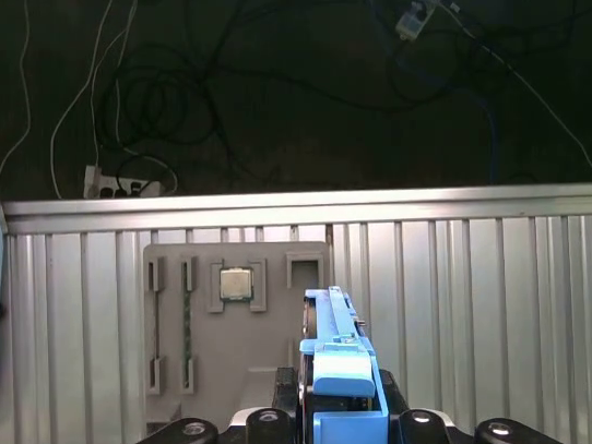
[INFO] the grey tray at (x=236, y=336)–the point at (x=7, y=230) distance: 279 mm.
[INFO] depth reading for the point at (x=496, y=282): 498 mm.
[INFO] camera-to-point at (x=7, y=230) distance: 485 mm.
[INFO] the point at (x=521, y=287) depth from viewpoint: 497 mm.
